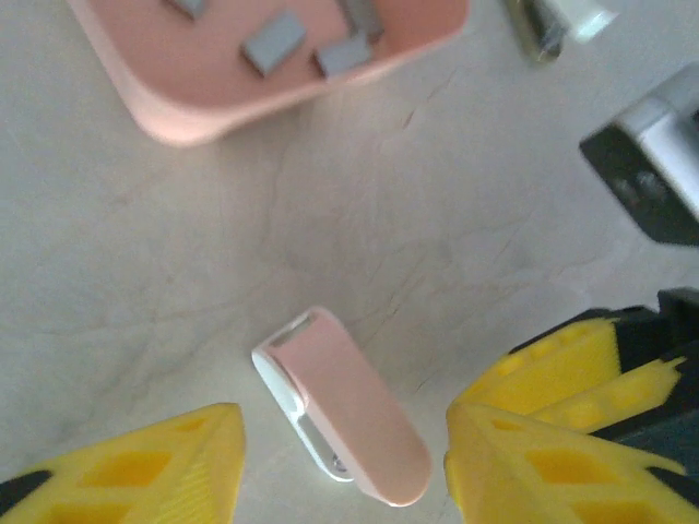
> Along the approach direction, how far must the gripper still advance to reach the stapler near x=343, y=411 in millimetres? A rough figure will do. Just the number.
29
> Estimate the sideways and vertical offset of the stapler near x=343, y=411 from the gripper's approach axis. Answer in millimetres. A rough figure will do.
left by 1, down by 24
